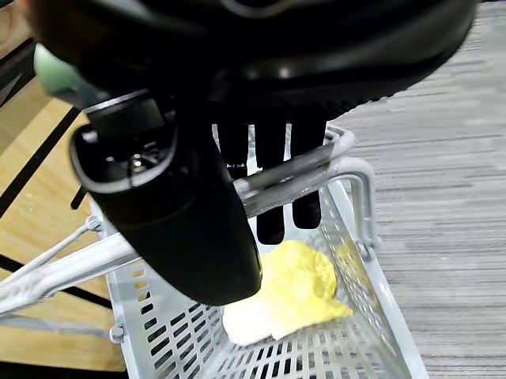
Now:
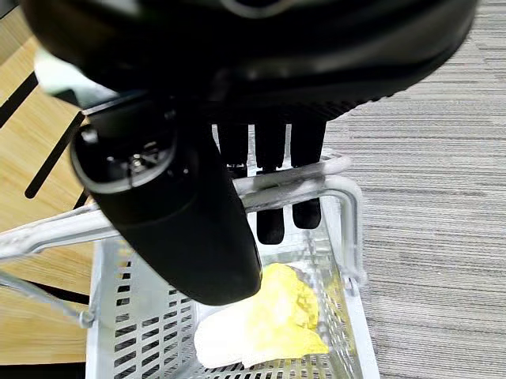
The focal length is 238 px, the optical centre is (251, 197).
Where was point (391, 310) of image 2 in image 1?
[406, 296]
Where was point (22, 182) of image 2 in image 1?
[67, 196]
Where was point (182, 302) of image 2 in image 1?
hidden
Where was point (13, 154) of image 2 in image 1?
[62, 171]
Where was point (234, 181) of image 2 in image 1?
on the gripper
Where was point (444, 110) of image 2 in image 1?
[423, 118]
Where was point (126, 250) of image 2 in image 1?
hidden
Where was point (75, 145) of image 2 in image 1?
on the gripper
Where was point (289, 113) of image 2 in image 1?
on the gripper
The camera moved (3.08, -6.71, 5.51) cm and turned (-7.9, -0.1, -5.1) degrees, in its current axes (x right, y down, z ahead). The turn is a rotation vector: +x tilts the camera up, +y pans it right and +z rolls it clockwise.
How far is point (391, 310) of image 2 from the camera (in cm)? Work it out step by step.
In image 1: (406, 296)
Lens distortion: small
Without the rotation = (406, 296) rotated by (7.9, 0.1, 5.1) degrees = (391, 272)
Shift in y = 272 − 310 = -38 px
Pixels from centre = 272 − 197 = 75 px
Depth = (focal length × move down − pixels from centre × move ahead) ÷ shift = (238 × (-6.71) − 75 × 5.51) ÷ (-38) = (-1596.98 − 413.25) ÷ (-38) = -2010.23 ÷ (-38) = 52.9 cm
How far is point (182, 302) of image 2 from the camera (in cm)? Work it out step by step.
In image 1: hidden, so can't triangulate
Depth ≈ 34.9 cm
